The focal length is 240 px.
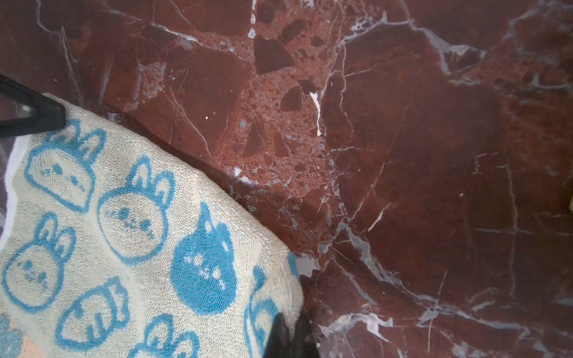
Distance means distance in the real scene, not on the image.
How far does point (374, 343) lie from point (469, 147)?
0.391ft

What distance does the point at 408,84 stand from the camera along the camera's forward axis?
145 millimetres

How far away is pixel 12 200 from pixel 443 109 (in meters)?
0.310

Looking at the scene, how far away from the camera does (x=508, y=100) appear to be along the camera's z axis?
134 mm

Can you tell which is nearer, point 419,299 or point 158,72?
point 419,299

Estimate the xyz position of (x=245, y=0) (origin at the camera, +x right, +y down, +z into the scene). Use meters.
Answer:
(-0.029, -0.116, 0.170)

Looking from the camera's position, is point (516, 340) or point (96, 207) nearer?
point (516, 340)

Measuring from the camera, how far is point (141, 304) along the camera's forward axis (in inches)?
6.22

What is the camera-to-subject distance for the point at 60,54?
0.199 m

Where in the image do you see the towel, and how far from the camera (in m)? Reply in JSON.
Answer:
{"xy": [123, 249], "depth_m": 0.163}

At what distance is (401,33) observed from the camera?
0.486ft

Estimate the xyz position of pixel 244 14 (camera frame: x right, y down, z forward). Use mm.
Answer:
(-29, -106, 170)

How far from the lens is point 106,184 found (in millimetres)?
167

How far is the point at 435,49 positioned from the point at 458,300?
0.136 m

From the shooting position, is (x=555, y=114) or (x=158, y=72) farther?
(x=158, y=72)

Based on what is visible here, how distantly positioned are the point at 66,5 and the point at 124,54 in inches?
2.89

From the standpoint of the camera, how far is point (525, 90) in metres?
0.133

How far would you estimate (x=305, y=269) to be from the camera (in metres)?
0.147
